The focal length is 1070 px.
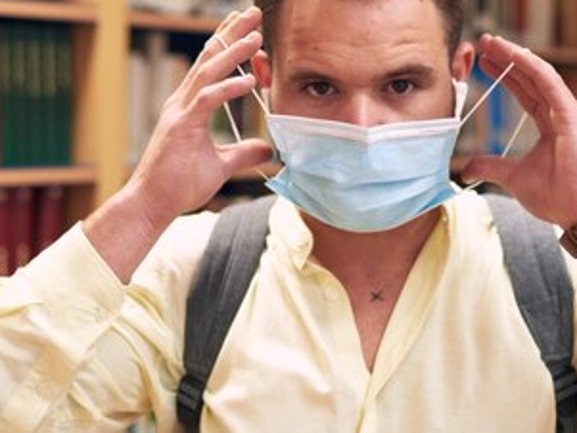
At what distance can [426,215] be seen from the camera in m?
1.37

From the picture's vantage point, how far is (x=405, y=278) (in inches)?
52.7

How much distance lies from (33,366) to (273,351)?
10.6 inches

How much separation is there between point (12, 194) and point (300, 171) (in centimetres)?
146

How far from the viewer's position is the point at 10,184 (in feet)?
8.40

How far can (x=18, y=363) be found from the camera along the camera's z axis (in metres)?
1.18

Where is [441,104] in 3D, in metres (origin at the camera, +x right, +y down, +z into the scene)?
(0.19, -0.14, 1.32)

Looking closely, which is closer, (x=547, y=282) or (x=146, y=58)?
(x=547, y=282)

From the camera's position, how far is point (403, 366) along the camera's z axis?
4.13 ft

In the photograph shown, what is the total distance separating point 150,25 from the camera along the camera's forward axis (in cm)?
271

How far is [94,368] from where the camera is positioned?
50.4 inches

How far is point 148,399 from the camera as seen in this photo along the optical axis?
4.41ft

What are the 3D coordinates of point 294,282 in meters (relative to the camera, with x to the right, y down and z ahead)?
(0.01, 0.08, 1.31)

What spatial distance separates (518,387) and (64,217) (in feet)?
5.59

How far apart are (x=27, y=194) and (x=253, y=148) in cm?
143

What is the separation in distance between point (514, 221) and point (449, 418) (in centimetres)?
27

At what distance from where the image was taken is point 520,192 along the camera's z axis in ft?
4.18

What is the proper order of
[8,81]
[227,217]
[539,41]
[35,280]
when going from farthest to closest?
[539,41] > [8,81] > [227,217] > [35,280]

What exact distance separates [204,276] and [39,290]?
0.22 meters

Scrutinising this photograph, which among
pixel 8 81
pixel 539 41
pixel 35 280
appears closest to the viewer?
pixel 35 280

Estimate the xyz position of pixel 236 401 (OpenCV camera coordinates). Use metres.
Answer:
(-0.06, 0.21, 1.26)

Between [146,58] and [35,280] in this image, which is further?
[146,58]

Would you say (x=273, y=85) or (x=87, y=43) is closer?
(x=273, y=85)
